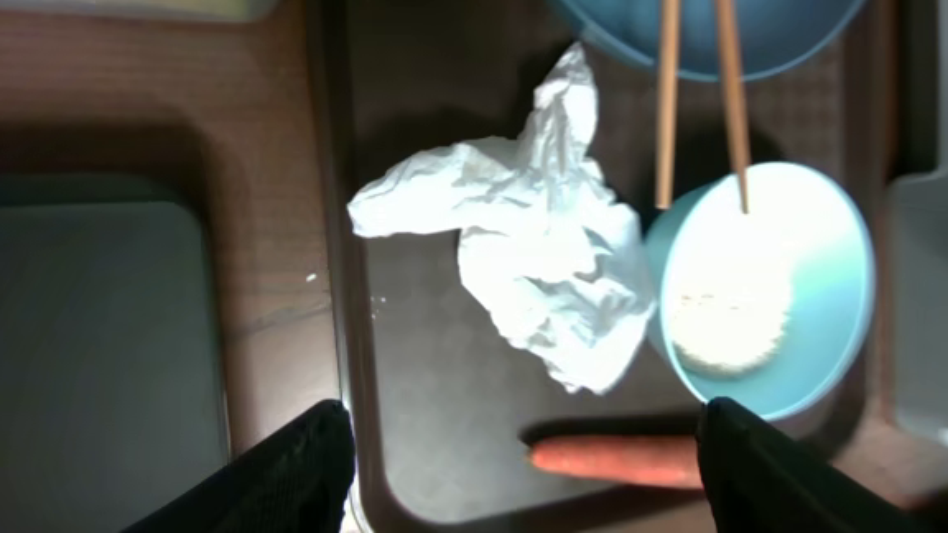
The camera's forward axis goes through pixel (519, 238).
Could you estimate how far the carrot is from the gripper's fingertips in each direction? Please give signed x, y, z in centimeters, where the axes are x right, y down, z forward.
5.6, 7.4, 16.5

